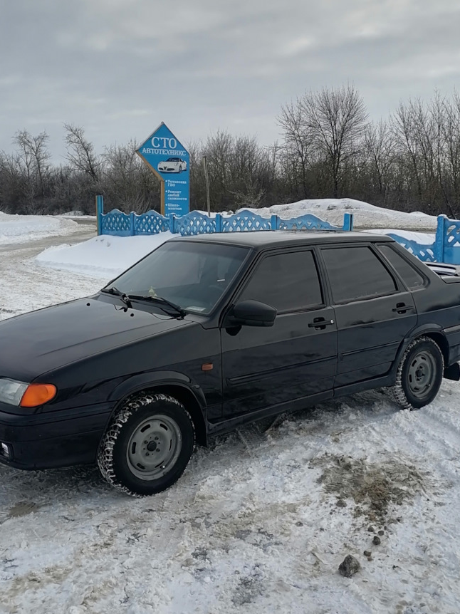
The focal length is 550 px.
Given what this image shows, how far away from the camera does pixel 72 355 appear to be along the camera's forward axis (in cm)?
338

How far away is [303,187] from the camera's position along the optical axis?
45943 mm

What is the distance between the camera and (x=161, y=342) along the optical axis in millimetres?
3541

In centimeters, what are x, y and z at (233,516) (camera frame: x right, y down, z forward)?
(2, 123, 339)

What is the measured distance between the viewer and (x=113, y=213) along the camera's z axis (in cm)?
2065

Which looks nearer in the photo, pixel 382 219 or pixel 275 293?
pixel 275 293

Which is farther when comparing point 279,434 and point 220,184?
point 220,184

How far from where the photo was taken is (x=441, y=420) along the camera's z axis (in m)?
4.85

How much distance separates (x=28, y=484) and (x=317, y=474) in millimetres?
1930

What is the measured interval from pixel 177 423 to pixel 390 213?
30172mm

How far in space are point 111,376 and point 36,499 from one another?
0.98 m

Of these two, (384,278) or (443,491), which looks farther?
(384,278)

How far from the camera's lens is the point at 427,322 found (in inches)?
200

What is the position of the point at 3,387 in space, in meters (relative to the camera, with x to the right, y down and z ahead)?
(-1.34, 0.47, 3.31)

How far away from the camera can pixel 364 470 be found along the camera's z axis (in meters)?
3.93

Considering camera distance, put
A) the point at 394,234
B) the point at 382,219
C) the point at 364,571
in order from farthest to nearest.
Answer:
the point at 382,219, the point at 394,234, the point at 364,571

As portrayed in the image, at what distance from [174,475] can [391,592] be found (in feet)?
4.80

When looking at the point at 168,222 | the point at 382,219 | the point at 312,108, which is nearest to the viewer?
the point at 168,222

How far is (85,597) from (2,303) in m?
8.22

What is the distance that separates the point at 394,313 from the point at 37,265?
13746 mm

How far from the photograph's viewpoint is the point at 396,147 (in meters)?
42.1

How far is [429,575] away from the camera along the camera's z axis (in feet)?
9.42

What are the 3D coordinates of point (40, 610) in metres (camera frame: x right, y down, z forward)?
(-0.86, 1.37, 2.64)
